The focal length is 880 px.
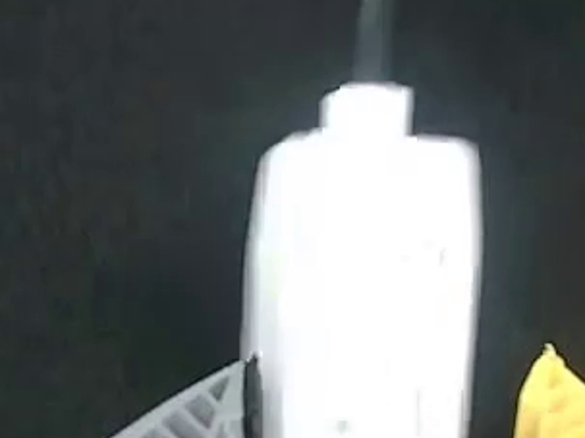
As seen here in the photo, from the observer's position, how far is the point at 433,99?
152 mm

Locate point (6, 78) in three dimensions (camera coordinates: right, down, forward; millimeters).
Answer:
(-41, -20, 127)

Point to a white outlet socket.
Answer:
(363, 313)

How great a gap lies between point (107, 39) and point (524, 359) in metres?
0.094

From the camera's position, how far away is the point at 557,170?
0.536ft

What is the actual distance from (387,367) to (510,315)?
0.177 ft

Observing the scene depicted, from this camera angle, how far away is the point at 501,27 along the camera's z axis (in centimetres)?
15.6

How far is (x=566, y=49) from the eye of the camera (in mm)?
162

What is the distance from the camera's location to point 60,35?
129mm

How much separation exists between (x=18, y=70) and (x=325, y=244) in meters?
0.051

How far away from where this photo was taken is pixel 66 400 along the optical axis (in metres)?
0.132

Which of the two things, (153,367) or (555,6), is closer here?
(153,367)

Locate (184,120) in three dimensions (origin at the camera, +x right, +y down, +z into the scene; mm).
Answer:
(-17, -15, 136)

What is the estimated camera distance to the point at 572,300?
167 millimetres

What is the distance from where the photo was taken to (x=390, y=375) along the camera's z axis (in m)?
0.115

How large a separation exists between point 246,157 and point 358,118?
0.028 metres

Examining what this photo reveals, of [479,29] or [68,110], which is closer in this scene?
[68,110]
